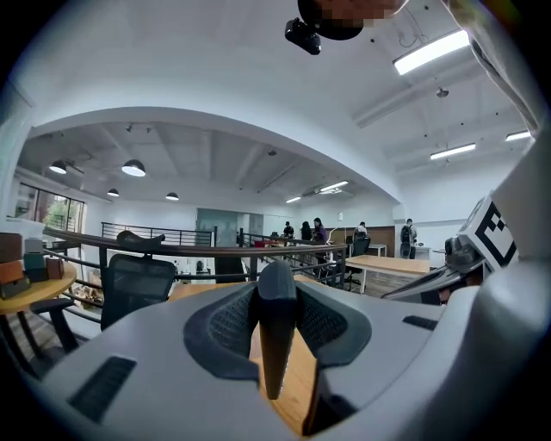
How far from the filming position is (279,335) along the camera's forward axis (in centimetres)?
9.5

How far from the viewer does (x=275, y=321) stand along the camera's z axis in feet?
0.31

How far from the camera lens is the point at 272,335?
96 millimetres

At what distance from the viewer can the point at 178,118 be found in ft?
3.04

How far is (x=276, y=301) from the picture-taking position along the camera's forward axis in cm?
9.2

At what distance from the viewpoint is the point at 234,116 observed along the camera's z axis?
1126 mm

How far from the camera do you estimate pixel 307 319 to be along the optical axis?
0.09 m

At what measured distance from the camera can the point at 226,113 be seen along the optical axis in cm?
109.0

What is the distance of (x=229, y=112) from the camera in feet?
3.62
